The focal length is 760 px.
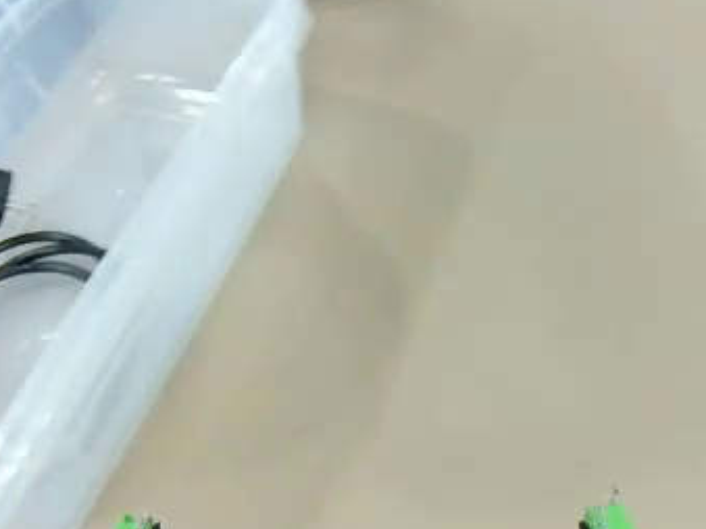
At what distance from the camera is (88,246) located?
418mm

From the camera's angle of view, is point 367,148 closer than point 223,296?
No

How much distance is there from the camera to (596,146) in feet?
1.430

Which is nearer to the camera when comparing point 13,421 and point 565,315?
point 13,421

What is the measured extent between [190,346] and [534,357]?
7.22 inches

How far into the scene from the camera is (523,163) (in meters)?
0.437

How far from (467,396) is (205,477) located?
13.8cm

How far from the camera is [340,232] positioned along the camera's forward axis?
42.9 cm

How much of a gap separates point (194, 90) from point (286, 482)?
0.261 meters

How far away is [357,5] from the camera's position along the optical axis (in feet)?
1.738

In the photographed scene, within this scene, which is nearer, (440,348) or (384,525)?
(384,525)

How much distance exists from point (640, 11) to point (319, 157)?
25.4cm

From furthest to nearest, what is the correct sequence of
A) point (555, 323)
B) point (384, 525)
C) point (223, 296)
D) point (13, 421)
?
point (223, 296) > point (555, 323) > point (384, 525) > point (13, 421)

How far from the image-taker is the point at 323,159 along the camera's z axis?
1.502 ft

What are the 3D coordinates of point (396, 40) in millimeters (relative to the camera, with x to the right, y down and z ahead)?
(29, -154, 504)

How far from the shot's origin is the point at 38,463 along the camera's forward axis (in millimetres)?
277

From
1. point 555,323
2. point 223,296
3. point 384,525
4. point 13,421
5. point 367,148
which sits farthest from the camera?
point 367,148

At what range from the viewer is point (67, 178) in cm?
46.8

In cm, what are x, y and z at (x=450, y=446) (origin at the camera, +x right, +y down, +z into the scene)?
(4.7, 8.8, 35.6)

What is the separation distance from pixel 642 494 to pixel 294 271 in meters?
0.219

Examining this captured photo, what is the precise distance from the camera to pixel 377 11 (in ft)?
1.717

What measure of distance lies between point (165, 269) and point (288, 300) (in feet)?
0.287

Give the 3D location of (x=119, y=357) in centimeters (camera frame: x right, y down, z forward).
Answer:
(-10.7, 4.1, 33.2)
